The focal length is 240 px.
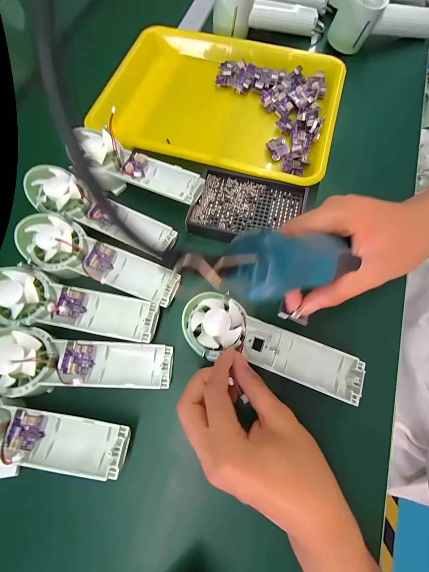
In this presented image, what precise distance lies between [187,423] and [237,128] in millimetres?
415

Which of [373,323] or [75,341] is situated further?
[373,323]

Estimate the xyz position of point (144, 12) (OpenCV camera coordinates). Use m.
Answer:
(-0.410, -1.590, 1.403)

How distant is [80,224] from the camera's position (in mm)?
283

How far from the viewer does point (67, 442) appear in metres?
0.223

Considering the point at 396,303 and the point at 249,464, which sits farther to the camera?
the point at 396,303

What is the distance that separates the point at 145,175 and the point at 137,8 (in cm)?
178.8

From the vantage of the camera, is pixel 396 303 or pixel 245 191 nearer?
pixel 396 303

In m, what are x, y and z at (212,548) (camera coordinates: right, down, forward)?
(-0.004, 0.463, 0.426)

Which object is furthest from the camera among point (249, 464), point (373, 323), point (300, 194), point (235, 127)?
point (235, 127)

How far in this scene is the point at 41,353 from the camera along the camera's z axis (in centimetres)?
24.0

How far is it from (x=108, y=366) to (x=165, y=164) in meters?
0.248

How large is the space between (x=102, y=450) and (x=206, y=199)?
0.292 metres

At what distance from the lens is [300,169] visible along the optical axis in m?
0.323

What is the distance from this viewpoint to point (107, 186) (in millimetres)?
327

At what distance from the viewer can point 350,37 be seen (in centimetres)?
39.3

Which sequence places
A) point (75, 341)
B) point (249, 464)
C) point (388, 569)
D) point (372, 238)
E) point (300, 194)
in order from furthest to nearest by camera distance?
point (388, 569) → point (300, 194) → point (75, 341) → point (372, 238) → point (249, 464)

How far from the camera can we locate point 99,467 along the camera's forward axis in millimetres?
210

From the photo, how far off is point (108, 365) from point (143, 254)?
0.406 feet

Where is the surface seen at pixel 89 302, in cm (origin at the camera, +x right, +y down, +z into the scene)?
(-13.8, 1.8, 26.5)

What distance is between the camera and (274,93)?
36.2cm

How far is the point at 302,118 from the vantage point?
342 mm

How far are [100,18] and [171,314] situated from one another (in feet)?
6.078
